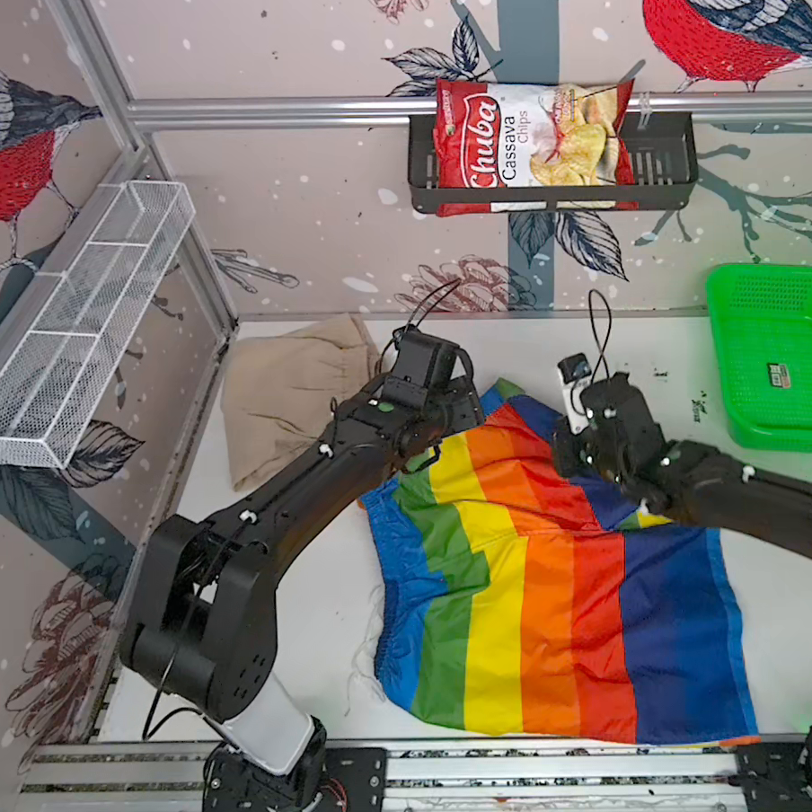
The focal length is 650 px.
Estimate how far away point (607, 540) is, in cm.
92.5
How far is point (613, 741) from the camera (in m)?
0.770
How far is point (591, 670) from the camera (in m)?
0.808
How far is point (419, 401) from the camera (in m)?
0.689
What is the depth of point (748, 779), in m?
0.743
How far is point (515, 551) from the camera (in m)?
0.903
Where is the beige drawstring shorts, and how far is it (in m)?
(297, 372), 1.113 m
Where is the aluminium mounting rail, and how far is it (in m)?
(651, 784), 0.756 m
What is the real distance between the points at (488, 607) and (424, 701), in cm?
13.7
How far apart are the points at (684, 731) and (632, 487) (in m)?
0.326
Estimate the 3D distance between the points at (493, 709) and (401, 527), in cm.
26.9
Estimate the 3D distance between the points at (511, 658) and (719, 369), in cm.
54.2
